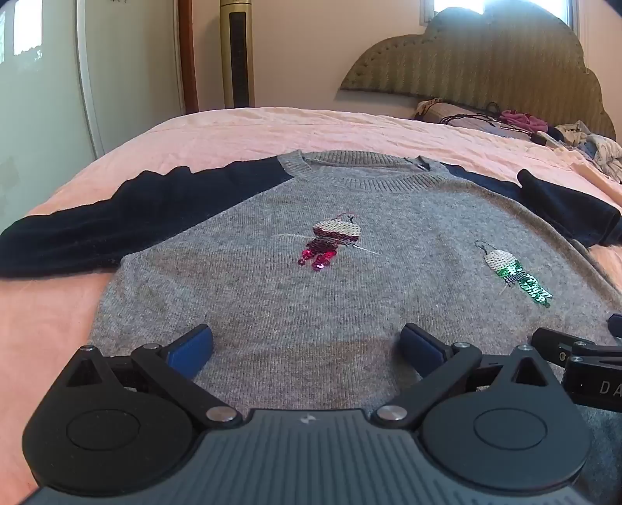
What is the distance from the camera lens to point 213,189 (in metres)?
0.255

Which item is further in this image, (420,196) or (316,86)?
(316,86)

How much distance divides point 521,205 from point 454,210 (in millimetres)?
92

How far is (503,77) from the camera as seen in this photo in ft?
3.457

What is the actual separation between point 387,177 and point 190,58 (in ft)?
4.622

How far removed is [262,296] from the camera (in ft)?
0.535

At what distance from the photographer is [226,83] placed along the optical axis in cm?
104.1

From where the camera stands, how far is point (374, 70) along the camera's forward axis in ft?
3.741

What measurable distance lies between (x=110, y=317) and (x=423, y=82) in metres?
1.509

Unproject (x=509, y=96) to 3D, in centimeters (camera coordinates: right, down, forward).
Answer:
(109.3, -88.6, 111.4)

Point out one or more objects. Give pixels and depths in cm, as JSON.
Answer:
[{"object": "grey sweater", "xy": [311, 280], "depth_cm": 17.4}, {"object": "headboard", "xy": [485, 58], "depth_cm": 100.9}, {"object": "pink bedspread", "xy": [271, 128], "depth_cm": 45.6}]

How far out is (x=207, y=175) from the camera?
0.912 ft

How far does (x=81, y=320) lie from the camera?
0.458 feet

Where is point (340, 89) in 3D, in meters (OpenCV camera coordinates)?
(0.155, -0.817, 1.227)

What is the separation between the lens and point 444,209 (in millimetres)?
253

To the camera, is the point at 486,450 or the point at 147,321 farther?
the point at 147,321

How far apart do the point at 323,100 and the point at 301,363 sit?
4.601 feet

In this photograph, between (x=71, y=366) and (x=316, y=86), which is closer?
(x=71, y=366)
